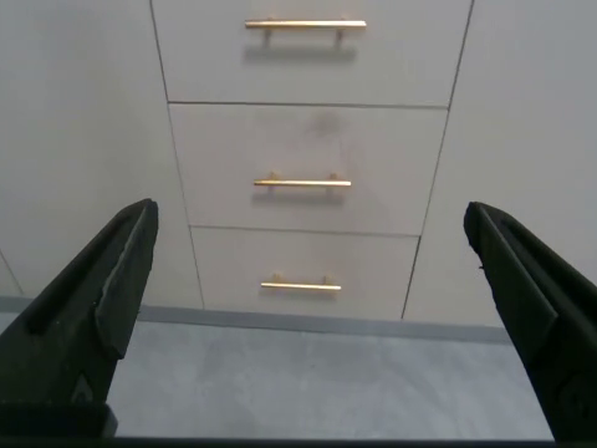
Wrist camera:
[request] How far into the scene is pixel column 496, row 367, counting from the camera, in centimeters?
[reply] Roughly 77.4 centimeters.
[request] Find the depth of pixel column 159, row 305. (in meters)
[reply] About 0.901 meters from the camera.
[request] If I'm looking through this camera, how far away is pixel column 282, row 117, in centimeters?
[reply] 60.6 centimeters or so.
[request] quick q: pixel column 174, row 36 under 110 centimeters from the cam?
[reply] yes
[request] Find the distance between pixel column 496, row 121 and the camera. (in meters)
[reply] Estimated at 0.594 meters.
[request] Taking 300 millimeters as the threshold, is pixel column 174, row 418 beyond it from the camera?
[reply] yes
